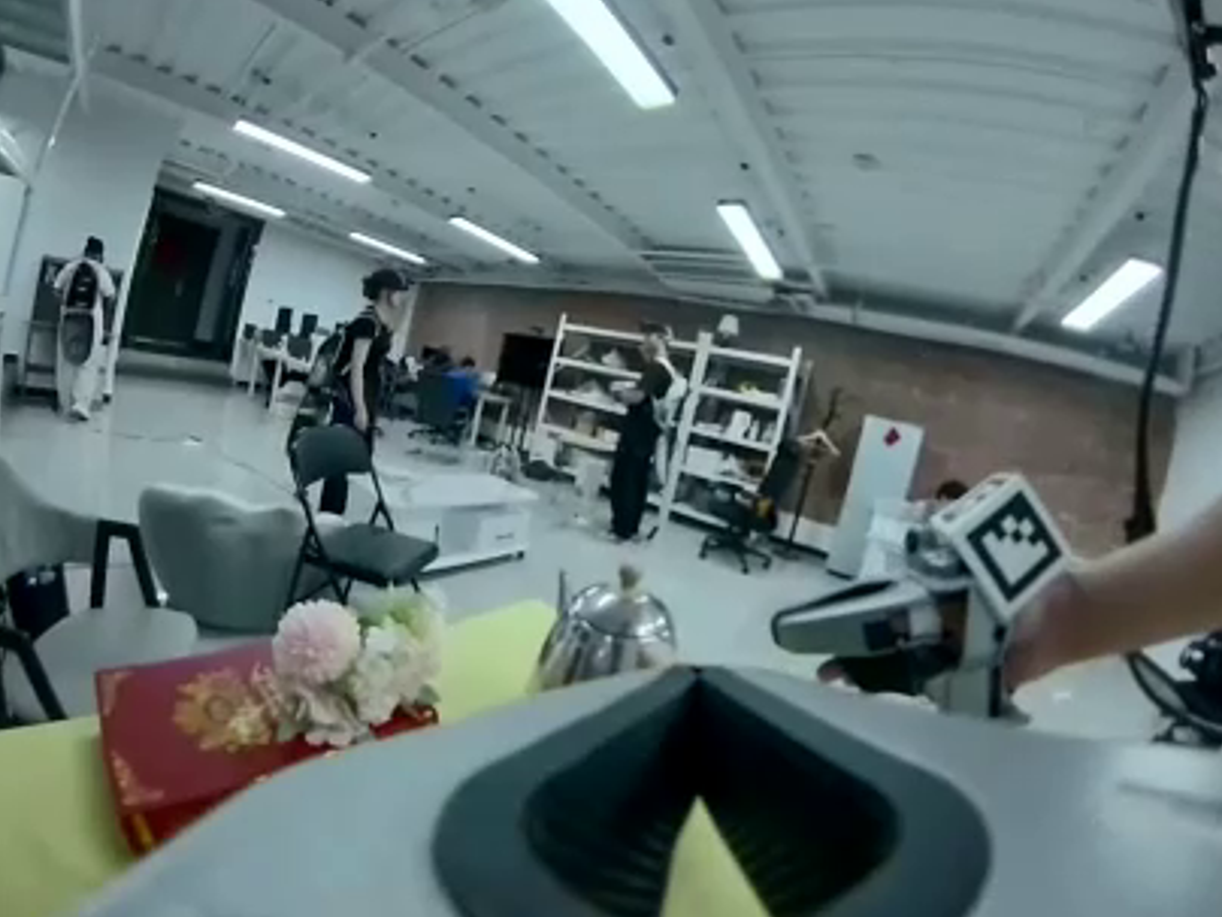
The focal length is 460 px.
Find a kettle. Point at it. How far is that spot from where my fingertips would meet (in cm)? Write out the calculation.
Where the fingertips would meet: at (713, 654), depth ≈ 11.0 cm
Kettle: at (609, 631), depth ≈ 36.6 cm
Ahead = object depth - fingertip depth = 36.6 - 11.0 = 25.6 cm
Right of the fingertips ≈ -6.9 cm
Down from the fingertips ≈ 10.4 cm
Distance = √(ahead² + right² + down²) = √(25.6² + (-6.9)² + 10.4²) = 28.5 cm
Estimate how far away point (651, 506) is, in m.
4.78
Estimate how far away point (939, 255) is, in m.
3.27
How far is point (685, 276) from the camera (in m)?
4.56
